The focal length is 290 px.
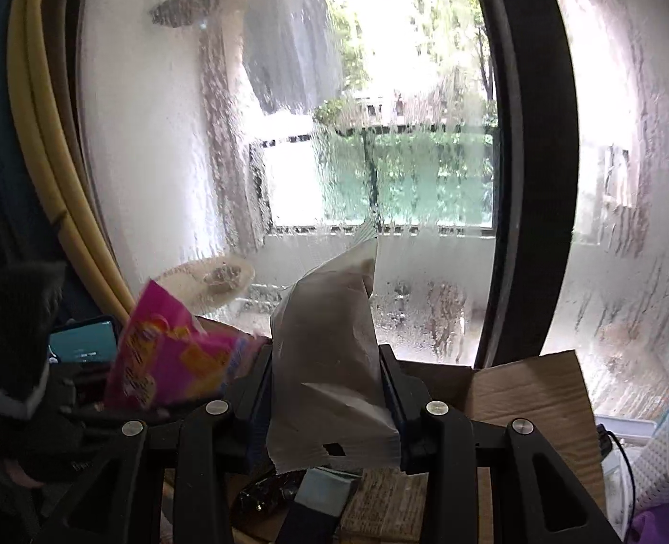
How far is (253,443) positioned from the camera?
0.070m

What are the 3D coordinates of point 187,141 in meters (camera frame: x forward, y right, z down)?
(0.527, -0.311, -0.281)

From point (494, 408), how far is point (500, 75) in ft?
1.029

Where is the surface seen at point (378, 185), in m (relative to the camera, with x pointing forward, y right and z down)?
(0.326, 0.051, -0.099)

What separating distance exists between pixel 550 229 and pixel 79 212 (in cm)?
56.4

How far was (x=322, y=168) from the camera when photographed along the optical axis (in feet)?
1.117

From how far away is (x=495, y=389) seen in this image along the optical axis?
0.236 m

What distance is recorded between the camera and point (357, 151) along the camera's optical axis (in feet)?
1.036

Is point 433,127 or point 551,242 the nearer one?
point 551,242

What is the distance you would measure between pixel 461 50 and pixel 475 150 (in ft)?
0.370

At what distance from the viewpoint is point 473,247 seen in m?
0.320

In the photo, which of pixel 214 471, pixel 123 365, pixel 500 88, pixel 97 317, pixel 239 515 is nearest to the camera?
pixel 214 471

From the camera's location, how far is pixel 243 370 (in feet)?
0.619

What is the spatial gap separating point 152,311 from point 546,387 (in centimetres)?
33.4

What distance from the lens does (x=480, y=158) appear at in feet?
0.883

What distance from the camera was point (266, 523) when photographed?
23.6 cm

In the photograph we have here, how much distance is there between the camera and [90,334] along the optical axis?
35.5 cm

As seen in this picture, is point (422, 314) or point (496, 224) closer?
point (496, 224)

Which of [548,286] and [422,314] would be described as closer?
[548,286]

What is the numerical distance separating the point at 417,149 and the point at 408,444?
29.5cm

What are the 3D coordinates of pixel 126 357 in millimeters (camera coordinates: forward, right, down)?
(159, -143, 59)

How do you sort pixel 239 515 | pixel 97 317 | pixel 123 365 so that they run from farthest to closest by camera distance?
pixel 97 317 → pixel 239 515 → pixel 123 365

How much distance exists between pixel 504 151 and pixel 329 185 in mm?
207
